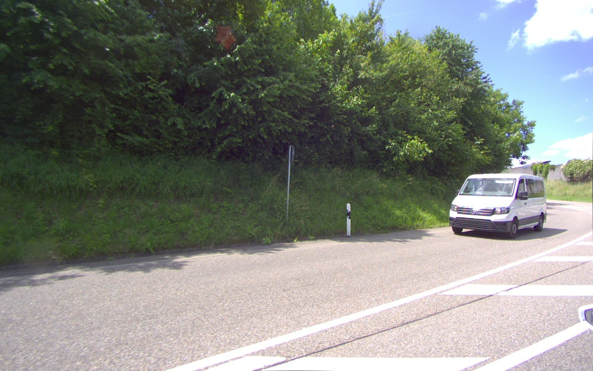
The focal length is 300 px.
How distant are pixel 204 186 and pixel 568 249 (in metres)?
10.5

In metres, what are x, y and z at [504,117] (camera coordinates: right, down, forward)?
(27.20, -8.90, 40.22)

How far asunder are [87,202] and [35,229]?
129 cm

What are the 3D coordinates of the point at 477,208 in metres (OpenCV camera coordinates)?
(6.60, 0.74, 11.23)

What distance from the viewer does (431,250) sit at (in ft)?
26.0

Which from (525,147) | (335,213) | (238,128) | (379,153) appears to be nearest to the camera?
(238,128)

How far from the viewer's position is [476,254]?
7.41 metres

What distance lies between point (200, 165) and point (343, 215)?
217 inches

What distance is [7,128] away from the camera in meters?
7.74

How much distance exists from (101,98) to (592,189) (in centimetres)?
6842

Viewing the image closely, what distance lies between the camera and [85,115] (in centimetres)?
869

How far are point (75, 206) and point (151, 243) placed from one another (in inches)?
80.0

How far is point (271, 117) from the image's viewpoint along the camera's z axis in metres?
10.7

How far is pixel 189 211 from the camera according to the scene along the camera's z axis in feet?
28.0

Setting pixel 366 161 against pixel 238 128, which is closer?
pixel 238 128

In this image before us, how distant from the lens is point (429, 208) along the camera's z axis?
15.8 meters

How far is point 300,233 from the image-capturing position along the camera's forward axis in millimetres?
9777

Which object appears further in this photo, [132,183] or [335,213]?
[335,213]

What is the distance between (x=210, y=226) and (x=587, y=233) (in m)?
14.1

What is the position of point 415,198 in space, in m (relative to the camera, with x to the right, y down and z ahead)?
(6.22, 0.52, 16.13)

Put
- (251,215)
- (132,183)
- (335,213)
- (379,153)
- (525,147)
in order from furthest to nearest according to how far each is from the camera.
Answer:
(525,147) → (379,153) → (335,213) → (251,215) → (132,183)

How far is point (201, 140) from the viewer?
10.8m
